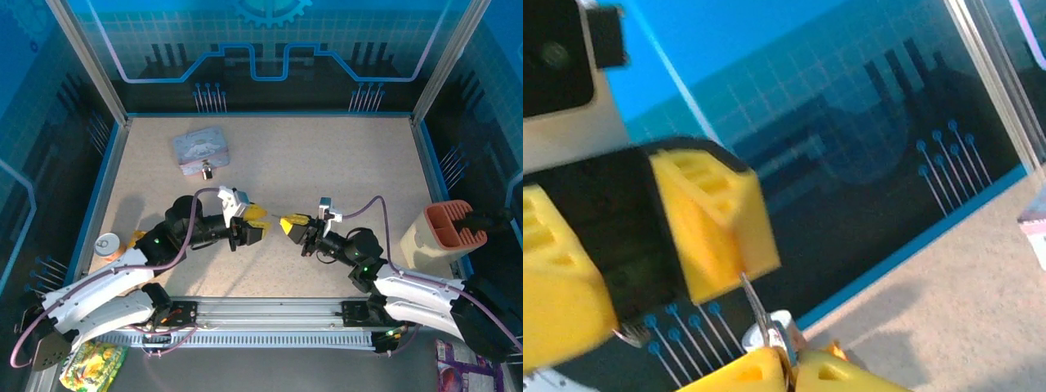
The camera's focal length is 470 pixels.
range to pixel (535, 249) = 12 cm
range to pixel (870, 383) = 8 cm
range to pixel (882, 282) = 71 cm
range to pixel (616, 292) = 18 cm
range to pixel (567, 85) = 17 cm
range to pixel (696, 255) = 16 cm
